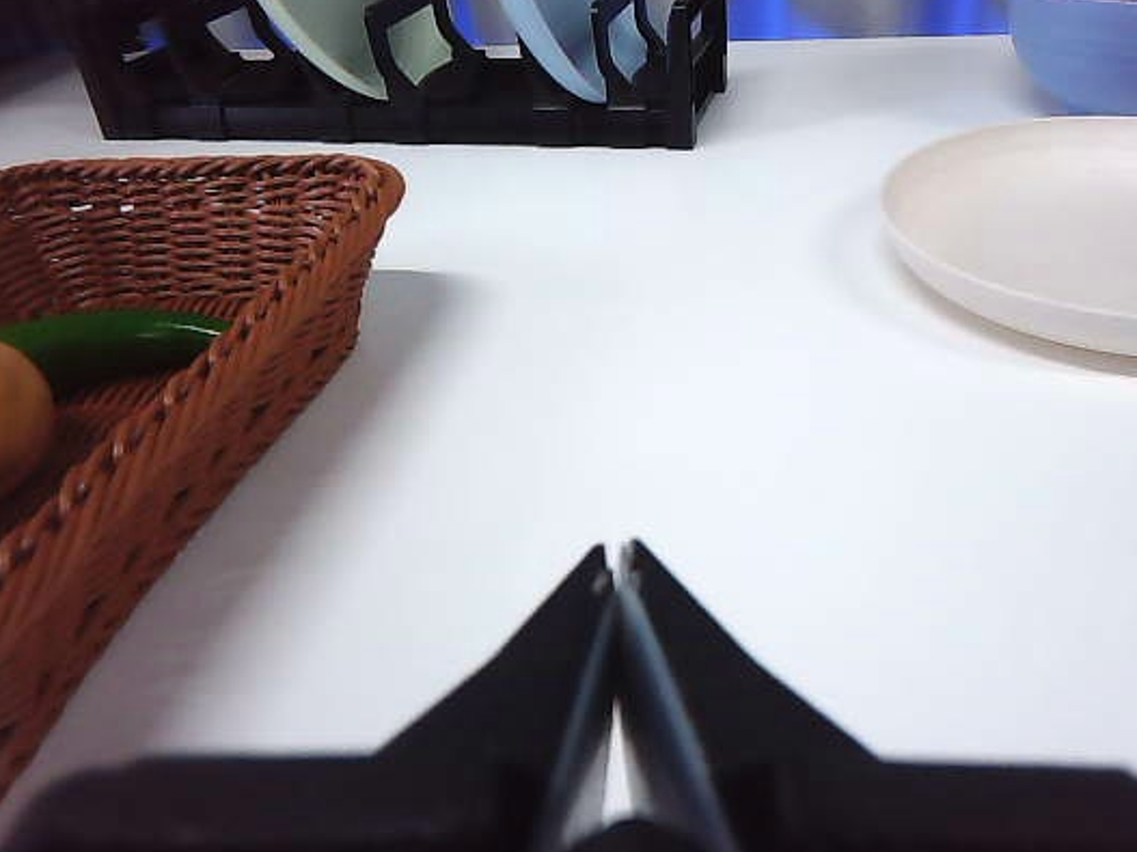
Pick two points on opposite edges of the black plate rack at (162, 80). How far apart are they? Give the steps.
Real size ≈ 40.4 cm
Edges: (86, 79), (726, 54)
Size in the image = √((726 - 86)² + (79 - 54)²) = 640 px
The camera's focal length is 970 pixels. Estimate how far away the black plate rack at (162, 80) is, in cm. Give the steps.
Distance = focal length · real size / size in the image = 970 · 40.4 / 640 = 61.2 cm
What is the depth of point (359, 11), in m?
0.612
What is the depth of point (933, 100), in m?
0.596
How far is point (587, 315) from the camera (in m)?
0.402
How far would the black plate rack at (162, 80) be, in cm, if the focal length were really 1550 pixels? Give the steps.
Distance = focal length · real size / size in the image = 1550 · 40.4 / 640 = 97.8 cm
